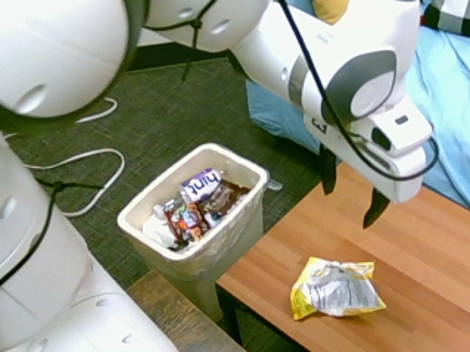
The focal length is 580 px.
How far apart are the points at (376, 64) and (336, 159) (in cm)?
26.5
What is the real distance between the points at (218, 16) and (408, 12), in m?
0.29
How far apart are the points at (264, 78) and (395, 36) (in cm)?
15.0
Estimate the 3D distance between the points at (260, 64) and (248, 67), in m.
0.02
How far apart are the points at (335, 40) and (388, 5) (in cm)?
7.0
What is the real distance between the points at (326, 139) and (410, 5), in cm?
24.6
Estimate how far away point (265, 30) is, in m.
0.62
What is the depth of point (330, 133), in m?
0.80
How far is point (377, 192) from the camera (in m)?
0.78
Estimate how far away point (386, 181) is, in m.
0.75
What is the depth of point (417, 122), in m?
0.70
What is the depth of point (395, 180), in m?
0.73
